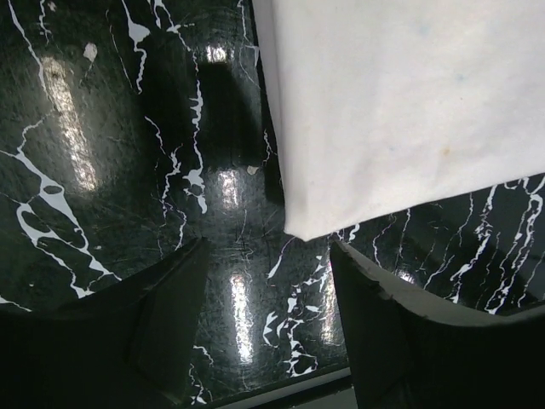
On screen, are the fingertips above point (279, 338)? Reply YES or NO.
YES
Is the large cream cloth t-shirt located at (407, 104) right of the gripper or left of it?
right
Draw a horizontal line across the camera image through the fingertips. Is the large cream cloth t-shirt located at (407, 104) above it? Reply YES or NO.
YES
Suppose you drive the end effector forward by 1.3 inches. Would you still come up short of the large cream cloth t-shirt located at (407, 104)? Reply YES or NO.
YES
